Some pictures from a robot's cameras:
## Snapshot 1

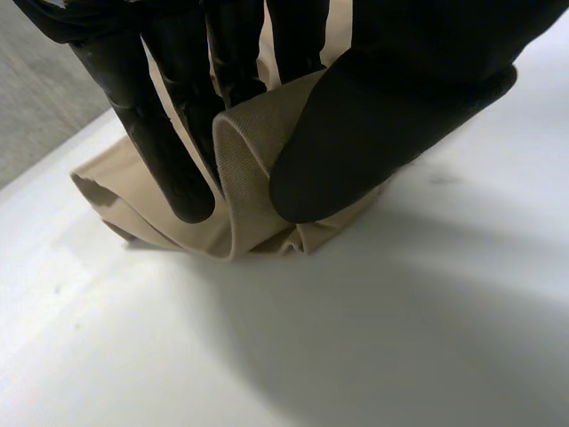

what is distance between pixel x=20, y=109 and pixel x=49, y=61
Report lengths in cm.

About 9.4 cm.

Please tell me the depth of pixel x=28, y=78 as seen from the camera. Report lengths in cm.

About 56.9 cm.

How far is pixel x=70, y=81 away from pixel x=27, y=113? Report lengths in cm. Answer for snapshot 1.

About 9.0 cm.

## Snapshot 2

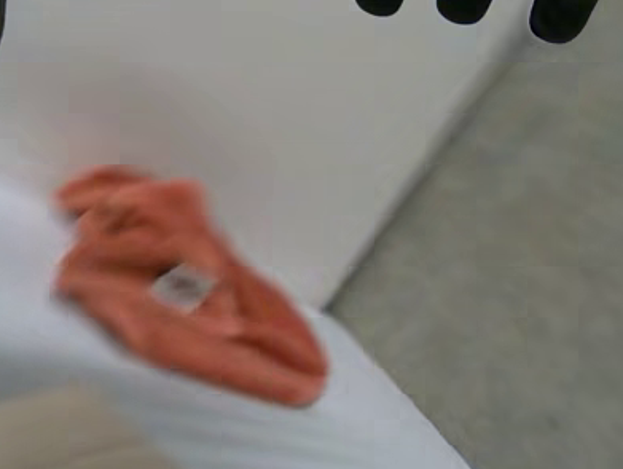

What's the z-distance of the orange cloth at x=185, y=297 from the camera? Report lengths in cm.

About 52.2 cm.

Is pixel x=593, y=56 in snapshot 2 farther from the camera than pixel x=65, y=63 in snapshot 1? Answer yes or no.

Yes.

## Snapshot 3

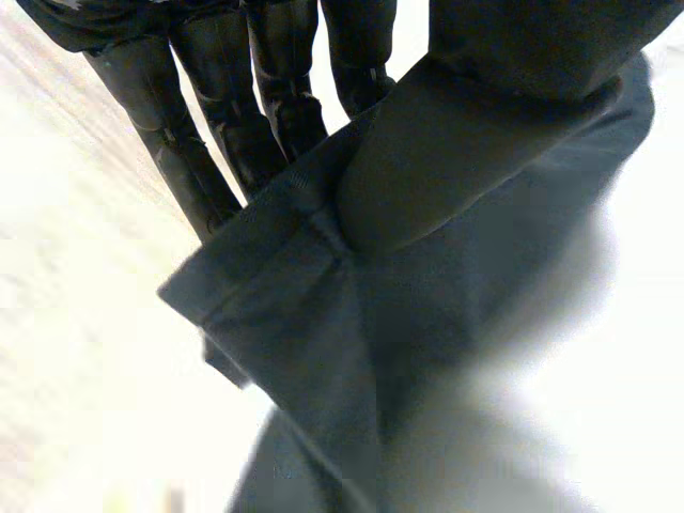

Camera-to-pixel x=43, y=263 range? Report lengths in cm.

About 53.0 cm.

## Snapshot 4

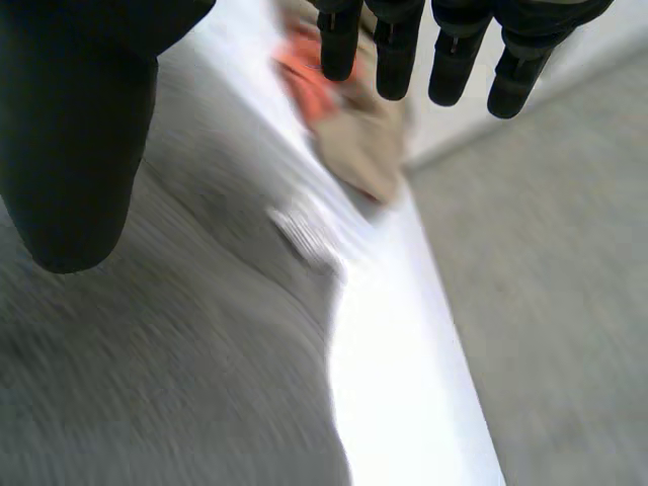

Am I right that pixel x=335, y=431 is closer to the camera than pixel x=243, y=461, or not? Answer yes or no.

No.

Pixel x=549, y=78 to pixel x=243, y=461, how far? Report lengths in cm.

About 88.7 cm.

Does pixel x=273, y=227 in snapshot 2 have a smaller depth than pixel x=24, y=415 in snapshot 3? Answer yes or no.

No.

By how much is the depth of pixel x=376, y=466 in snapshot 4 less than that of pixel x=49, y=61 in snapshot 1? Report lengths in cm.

28.9 cm.

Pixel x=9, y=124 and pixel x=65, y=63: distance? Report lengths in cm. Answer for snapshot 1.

About 13.7 cm.

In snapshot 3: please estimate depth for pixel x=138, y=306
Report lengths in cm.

About 58.6 cm.

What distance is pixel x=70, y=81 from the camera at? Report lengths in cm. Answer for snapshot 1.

About 60.7 cm.

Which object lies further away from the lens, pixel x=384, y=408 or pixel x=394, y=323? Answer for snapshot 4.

Pixel x=394, y=323.

